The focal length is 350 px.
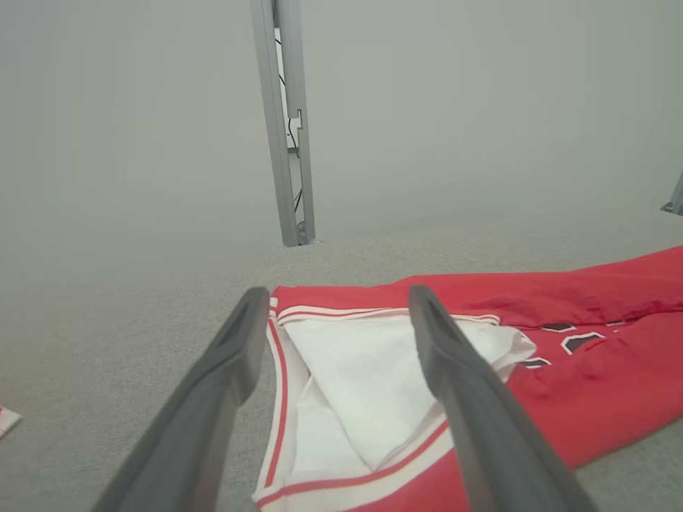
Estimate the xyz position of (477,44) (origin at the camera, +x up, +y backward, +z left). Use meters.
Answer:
(0.390, -0.648, -0.249)

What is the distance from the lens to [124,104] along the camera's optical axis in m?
0.567

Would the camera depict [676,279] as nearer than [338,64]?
Yes

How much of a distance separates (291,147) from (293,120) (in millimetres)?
48

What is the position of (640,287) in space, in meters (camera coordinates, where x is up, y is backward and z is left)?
(-0.025, -0.267, -0.237)

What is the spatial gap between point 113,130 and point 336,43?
0.401 metres

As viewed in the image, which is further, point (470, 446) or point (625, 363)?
point (625, 363)

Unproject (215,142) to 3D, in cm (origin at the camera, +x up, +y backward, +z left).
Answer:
(20.0, -62.4, 22.3)

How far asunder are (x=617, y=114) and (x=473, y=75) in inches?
14.67

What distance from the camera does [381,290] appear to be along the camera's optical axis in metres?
0.289

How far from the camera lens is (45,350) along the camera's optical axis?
279 millimetres

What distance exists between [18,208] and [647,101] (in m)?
1.286

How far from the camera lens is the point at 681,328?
9.58 inches

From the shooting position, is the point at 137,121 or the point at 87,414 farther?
the point at 137,121

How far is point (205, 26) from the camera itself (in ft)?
1.797

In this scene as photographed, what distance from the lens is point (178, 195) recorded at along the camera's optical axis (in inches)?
25.53

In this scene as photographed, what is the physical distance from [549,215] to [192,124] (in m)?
0.591

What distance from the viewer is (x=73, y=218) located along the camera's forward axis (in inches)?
24.57

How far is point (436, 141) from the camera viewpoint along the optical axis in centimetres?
71.8

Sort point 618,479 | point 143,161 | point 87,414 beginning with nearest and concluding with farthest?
point 618,479
point 87,414
point 143,161

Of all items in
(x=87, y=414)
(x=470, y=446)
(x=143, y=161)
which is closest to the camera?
(x=470, y=446)

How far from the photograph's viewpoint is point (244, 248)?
0.723 m

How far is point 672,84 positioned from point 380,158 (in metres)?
0.689
